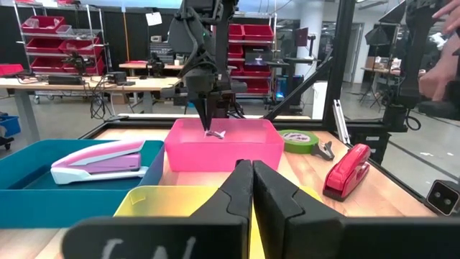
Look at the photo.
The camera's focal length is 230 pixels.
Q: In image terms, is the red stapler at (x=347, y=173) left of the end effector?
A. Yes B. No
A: B. No
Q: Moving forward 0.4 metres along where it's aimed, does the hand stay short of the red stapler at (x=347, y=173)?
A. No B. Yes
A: A. No
